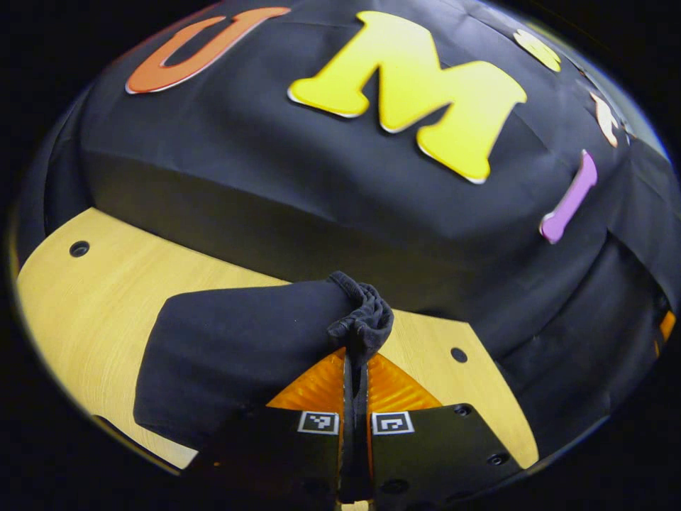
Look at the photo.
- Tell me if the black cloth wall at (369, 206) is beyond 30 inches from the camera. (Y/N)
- N
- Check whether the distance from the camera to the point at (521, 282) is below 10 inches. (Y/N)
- N
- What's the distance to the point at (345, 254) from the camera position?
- 15.2 inches
